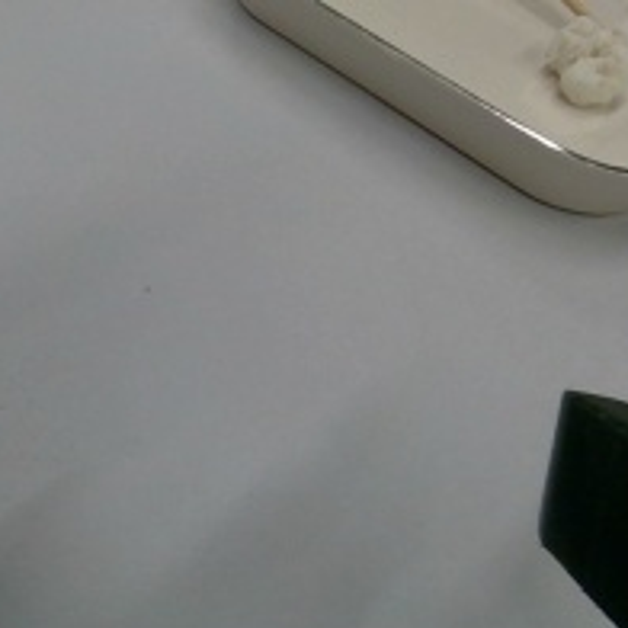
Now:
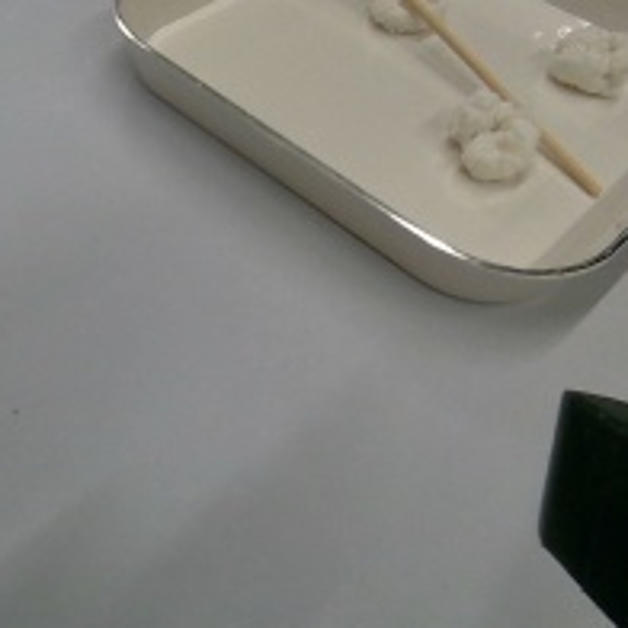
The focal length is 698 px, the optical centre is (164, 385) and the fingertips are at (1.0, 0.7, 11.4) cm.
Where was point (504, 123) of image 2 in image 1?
[604, 49]
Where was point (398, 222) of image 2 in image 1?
[508, 123]
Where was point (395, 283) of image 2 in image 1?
[500, 199]
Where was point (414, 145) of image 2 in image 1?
[513, 71]
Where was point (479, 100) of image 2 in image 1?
[579, 27]
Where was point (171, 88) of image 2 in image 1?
[279, 9]
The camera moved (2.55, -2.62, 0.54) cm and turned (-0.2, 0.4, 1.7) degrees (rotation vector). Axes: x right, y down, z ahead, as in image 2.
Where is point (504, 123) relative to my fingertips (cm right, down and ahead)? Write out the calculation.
In image 1: (604, 49)
Lens distortion: small
Corrected for the turn = (604, 49) rotated by (0.2, -0.4, -1.7) degrees = (588, 35)
Disparity in y = 35 - 123 = -88 px
Pixels from centre = 35 - 385 = -350 px
Depth = (focal length · move down - pixels from centre · move ahead) / disparity = (698 · (-2.62) - (-350) · 0.54) / (-88) = (-1828.76 - (-189)) / (-88) = -1639.76 / (-88) = 18.6 cm
Right of the camera = (x - centre x) · depth / focal length = (504 - 164) · 18.6 / 698 = 9.1 cm
Down from the camera = (y - centre y) · depth / focal length = (123 - 385) · 18.6 / 698 = -7.0 cm
Offset = (right, down, depth) - fingertips = (9.1, -7.0, 18.6) - (1.0, 0.7, 11.4) = (8.1, -7.7, 7.2) cm
Between the fingers? no
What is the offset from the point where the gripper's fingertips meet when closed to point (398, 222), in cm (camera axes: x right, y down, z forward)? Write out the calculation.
In image 1: (508, 123)
Lens distortion: small
Corrected for the turn = (508, 123) rotated by (0.2, -0.4, -1.7) degrees = (494, 111)
Disparity in y = 111 - 222 = -111 px
Pixels from centre = 111 - 385 = -274 px
Depth = (focal length · move down - pixels from centre · move ahead) / disparity = (698 · (-2.62) - (-274) · 0.54) / (-111) = (-1828.76 - (-147.96)) / (-111) = -1680.8 / (-111) = 15.1 cm
Right of the camera = (x - centre x) · depth / focal length = (398 - 164) · 15.1 / 698 = 5.1 cm
Down from the camera = (y - centre y) · depth / focal length = (222 - 385) · 15.1 / 698 = -3.5 cm
Offset = (right, down, depth) - fingertips = (5.1, -3.5, 15.1) - (1.0, 0.7, 11.4) = (4.1, -4.2, 3.7) cm
Between the fingers? no
